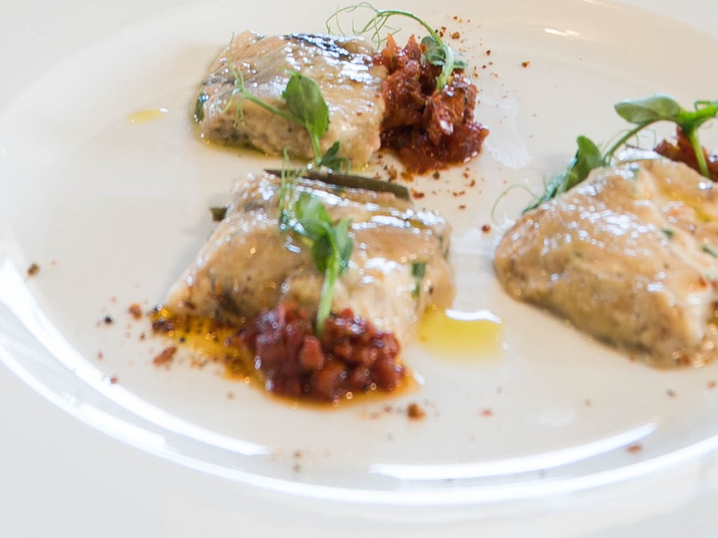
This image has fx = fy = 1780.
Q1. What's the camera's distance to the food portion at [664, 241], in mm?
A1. Roughly 400mm.

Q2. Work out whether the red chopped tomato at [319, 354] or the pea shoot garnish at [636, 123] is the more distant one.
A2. It's the pea shoot garnish.

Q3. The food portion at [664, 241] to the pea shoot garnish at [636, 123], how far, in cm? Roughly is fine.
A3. My estimate is 5cm.

